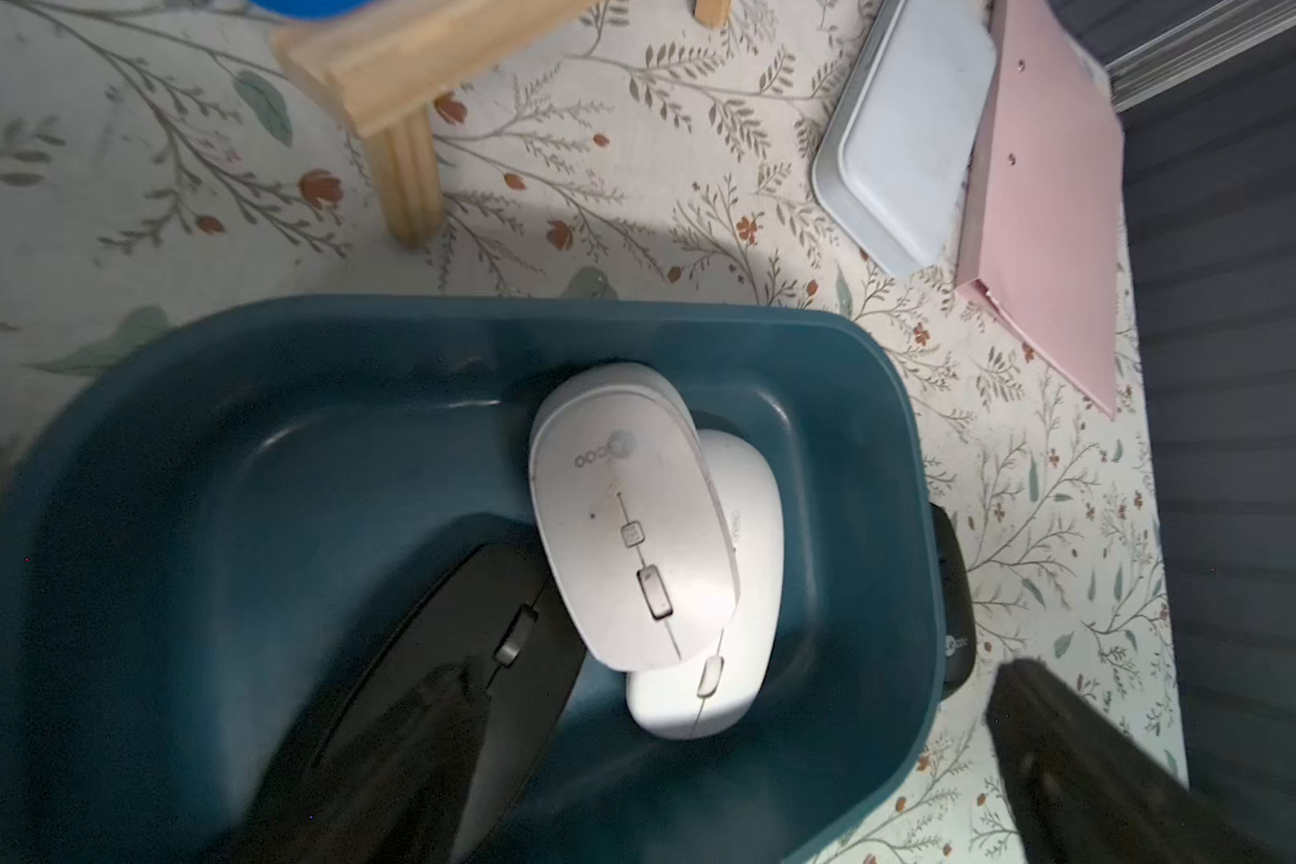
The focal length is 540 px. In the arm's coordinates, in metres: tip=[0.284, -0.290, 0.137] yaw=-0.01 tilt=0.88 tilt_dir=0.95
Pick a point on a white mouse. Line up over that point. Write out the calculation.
White mouse: at (627, 508)
Where the gripper would land: (571, 613)
Error right in the image ≈ 0.012 m
Error up in the image ≈ 0.028 m
Image right, in the arm's axes = (cos(yaw), sin(yaw)) = (cos(-0.01), sin(-0.01)) = (1.000, -0.010)
Image up, in the arm's axes = (-sin(yaw), cos(yaw)) = (0.010, 1.000)
Move = error right * image right + error up * image up = 0.012 * (1.000, -0.010) + 0.028 * (0.010, 1.000) = (0.012, 0.028) m
Goal = tip + move = (0.284, -0.290) + (0.012, 0.028) = (0.296, -0.262) m
Distance to move = sqrt(0.012^2 + 0.028^2) = 0.030 m
Lined up before moving (within 0.02 m)? 0.030 >= 0.02, so no
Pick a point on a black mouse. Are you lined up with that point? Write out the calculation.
Black mouse: at (493, 625)
Where the gripper would land: (571, 613)
Error right in the image ≈ -0.019 m
Error up in the image ≈ -0.004 m
Image right, in the arm's axes = (cos(yaw), sin(yaw)) = (cos(-0.01), sin(-0.01)) = (1.000, -0.010)
Image up, in the arm's axes = (-sin(yaw), cos(yaw)) = (0.010, 1.000)
Move = error right * image right + error up * image up = -0.019 * (1.000, -0.010) + (-0.004) * (0.010, 1.000) = (-0.019, -0.004) m
Goal = tip + move = (0.284, -0.290) + (-0.019, -0.004) = (0.265, -0.294) m
Distance to move = sqrt((-0.019)^2 + (-0.004)^2) = 0.019 m
Lined up (within 0.02 m)? 0.019 < 0.02, so yes
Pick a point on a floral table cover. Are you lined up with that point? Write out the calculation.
Floral table cover: at (167, 194)
Where the gripper would land: (571, 613)
Error right in the image ≈ -0.112 m
Error up in the image ≈ 0.111 m
Image right, in the arm's axes = (cos(yaw), sin(yaw)) = (cos(-0.01), sin(-0.01)) = (1.000, -0.010)
Image up, in the arm's axes = (-sin(yaw), cos(yaw)) = (0.010, 1.000)
Move = error right * image right + error up * image up = -0.112 * (1.000, -0.010) + 0.111 * (0.010, 1.000) = (-0.111, 0.112) m
Goal = tip + move = (0.284, -0.290) + (-0.111, 0.112) = (0.173, -0.178) m
Distance to move = sqrt((-0.111)^2 + 0.112^2) = 0.158 m
Lined up (within 0.02 m)? 0.158 >= 0.02, so no
